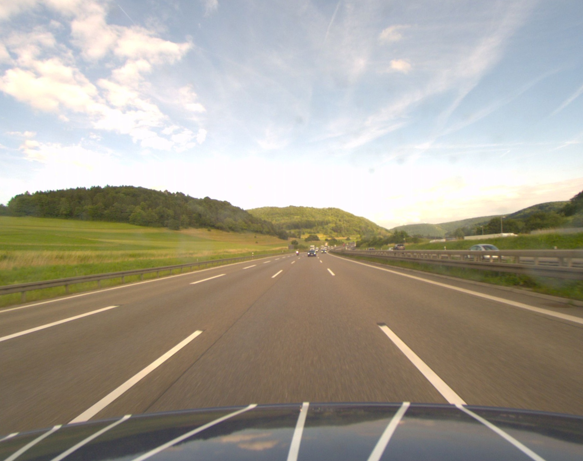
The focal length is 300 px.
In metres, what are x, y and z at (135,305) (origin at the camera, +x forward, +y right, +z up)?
(10.05, -5.18, -2.54)

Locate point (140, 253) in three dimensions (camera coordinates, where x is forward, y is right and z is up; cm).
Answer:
(5311, -2610, -416)

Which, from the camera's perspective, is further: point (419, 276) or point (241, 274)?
point (241, 274)

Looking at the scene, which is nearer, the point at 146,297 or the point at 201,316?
the point at 201,316

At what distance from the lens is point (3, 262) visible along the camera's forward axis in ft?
98.1

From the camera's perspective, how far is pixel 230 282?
16.2 m

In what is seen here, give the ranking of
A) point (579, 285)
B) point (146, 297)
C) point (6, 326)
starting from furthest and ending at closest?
point (146, 297) → point (6, 326) → point (579, 285)

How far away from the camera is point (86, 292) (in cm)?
1468

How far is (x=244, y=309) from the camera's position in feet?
27.4

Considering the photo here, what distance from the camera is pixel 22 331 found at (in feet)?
23.8

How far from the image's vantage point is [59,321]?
8.18 m

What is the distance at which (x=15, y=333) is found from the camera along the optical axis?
7093mm

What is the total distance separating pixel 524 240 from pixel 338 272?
33.7 meters

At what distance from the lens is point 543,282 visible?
25.8 ft

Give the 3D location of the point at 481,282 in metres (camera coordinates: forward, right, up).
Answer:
(10.83, 7.25, -1.98)

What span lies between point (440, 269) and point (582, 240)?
26076 mm

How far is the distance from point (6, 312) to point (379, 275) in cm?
1612

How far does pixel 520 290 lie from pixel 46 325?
1388cm

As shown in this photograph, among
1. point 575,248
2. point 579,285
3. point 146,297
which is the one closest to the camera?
point 579,285

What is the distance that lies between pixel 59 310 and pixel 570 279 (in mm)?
15033

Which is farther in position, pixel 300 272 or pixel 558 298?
pixel 300 272

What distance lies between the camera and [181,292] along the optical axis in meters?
12.9

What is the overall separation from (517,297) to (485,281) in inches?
109
